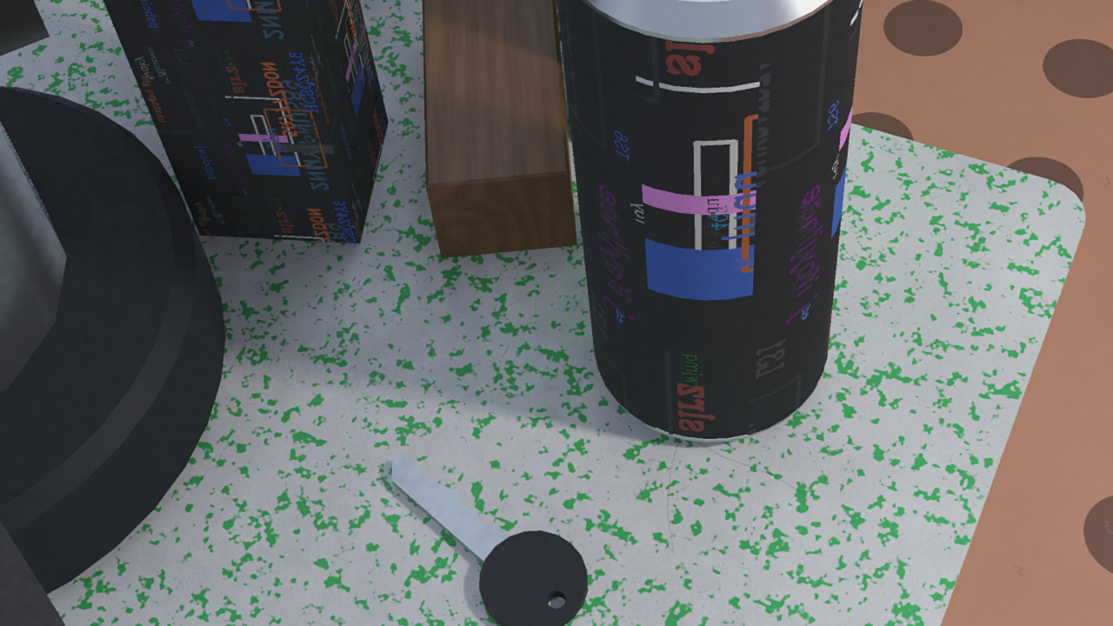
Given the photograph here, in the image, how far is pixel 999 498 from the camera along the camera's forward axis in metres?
0.364

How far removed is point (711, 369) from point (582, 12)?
9.5 centimetres

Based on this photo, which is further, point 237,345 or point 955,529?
point 237,345

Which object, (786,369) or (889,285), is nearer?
(786,369)

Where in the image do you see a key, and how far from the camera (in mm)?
(504, 557), 359 mm

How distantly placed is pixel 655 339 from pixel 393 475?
71 millimetres

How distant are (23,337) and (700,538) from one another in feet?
0.489

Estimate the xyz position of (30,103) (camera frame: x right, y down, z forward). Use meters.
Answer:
(-0.125, -0.050, 0.401)

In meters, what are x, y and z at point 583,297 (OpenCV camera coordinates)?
(0.006, -0.004, 0.399)

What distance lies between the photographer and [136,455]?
356 millimetres

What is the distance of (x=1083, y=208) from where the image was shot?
0.407 m

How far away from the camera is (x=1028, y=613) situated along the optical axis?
1.145 ft

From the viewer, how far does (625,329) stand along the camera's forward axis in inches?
13.64

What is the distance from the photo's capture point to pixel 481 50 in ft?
1.341

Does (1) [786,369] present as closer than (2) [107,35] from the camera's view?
Yes

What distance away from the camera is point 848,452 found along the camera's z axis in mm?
370

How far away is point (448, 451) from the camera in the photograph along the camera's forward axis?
37.8cm

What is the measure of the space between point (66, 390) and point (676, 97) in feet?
0.499
